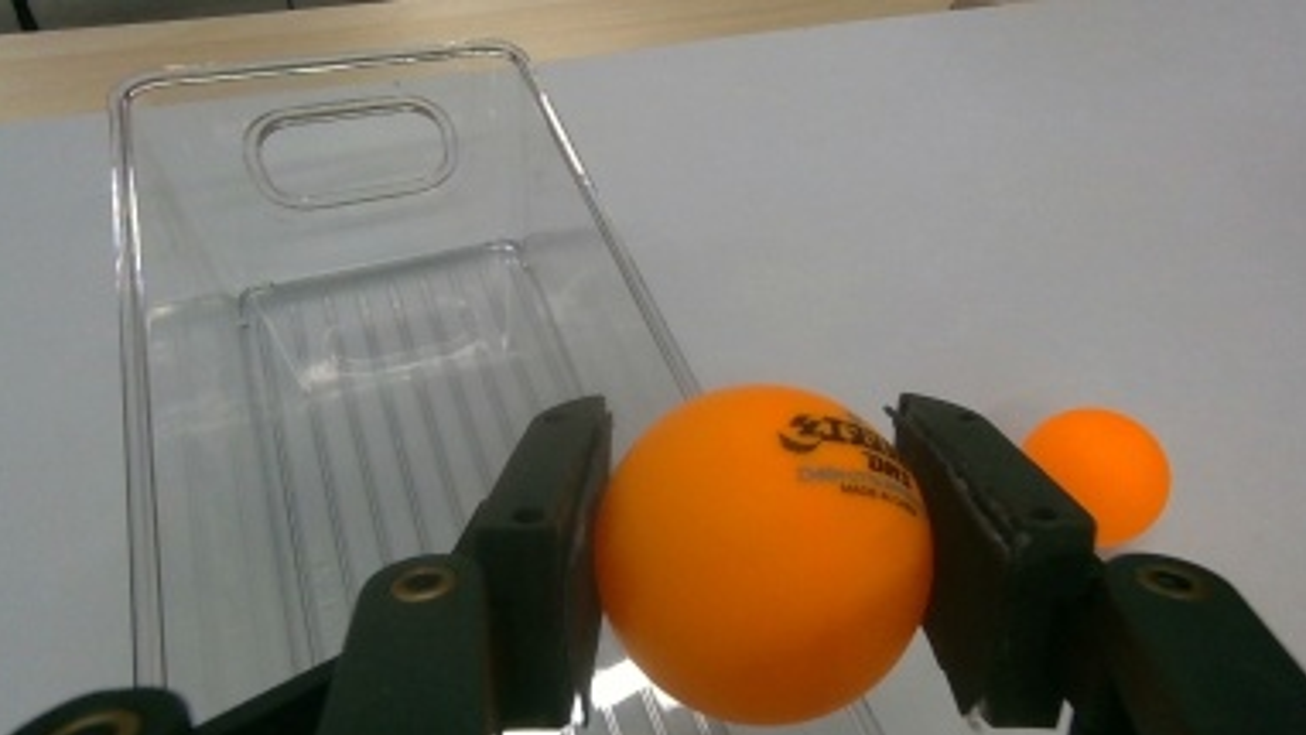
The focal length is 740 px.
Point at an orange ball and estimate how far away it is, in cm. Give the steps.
Location: (1099, 452)
Edge pixels: (1063, 411), (1150, 521)
Size in the image = √((1150 - 1063)² + (521 - 411)²) = 140 px
Real size ≈ 3.7 cm
Depth = focal length · real size / size in the image = 740 · 3.7 / 140 = 19.6 cm
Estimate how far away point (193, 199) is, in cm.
20.4
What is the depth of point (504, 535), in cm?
7.2
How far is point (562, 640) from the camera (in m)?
0.075
